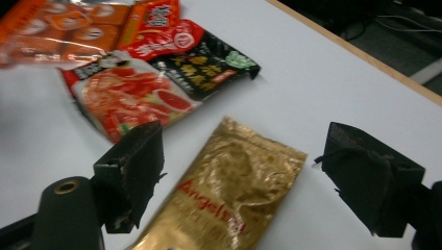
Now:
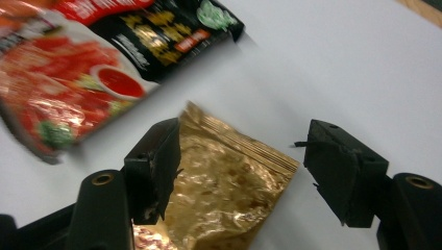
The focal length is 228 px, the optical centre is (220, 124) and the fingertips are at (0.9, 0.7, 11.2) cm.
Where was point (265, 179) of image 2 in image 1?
[283, 166]
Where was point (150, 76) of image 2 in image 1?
[195, 97]
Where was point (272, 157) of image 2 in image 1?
[287, 152]
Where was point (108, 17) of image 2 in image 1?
[161, 57]
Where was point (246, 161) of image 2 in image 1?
[269, 155]
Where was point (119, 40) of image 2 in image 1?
[170, 72]
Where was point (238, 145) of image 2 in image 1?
[263, 144]
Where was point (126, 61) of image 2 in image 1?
[177, 87]
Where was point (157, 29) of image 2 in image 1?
[197, 67]
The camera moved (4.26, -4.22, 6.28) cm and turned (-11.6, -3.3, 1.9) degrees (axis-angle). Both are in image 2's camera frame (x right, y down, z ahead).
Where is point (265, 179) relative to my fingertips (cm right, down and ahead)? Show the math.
Same point in image 1: (283, 166)
Lens distortion: small
Corrected for the turn = (283, 166) rotated by (11.6, 3.3, -1.9) degrees = (297, 117)
Shift in y = 117 − 179 = -62 px
Pixels from centre = 117 − 124 = -7 px
Depth = (focal length × move down − pixels from centre × move ahead) ÷ shift = (228 × (-4.22) − (-7) × 6.28) ÷ (-62) = (-962.16 − (-43.96)) ÷ (-62) = -918.2 ÷ (-62) = 14.8 cm
Right of the camera = (x − centre x) × depth ÷ focal length = (265 − 220) × 14.8 ÷ 228 = 2.9 cm
Down from the camera = (y − centre y) × depth ÷ focal length = (179 − 124) × 14.8 ÷ 228 = 3.6 cm
From the fingertips = (right, down, depth) − fingertips = (2.9, 3.6, 14.8) − (0.9, 0.7, 11.2) = (2.0, 2.9, 3.6) cm
Would the fingertips close on that exact spot? no
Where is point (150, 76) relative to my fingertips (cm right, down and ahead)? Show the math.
Same point in image 1: (195, 97)
Lens distortion: small
Corrected for the turn = (195, 97) rotated by (11.6, 3.3, -1.9) degrees = (206, 49)
Shift in x = 206 − 150 = 56 px
Pixels from centre = 206 − 220 = -14 px
Depth = (focal length × move right − pixels from centre × move ahead) ÷ shift = (228 × 4.26 − (-14) × 6.28) ÷ 56 = (971.28 − (-87.92)) ÷ 56 = 1059.2 ÷ 56 = 18.9 cm
Right of the camera = (x − centre x) × depth ÷ focal length = (150 − 220) × 18.9 ÷ 228 = -5.8 cm
Down from the camera = (y − centre y) × depth ÷ focal length = (76 − 124) × 18.9 ÷ 228 = -4.0 cm
From the fingertips = (right, down, depth) − fingertips = (-5.8, -4.0, 18.9) − (0.9, 0.7, 11.2) = (-6.7, -4.7, 7.7) cm
Would the fingertips close on that exact spot? no
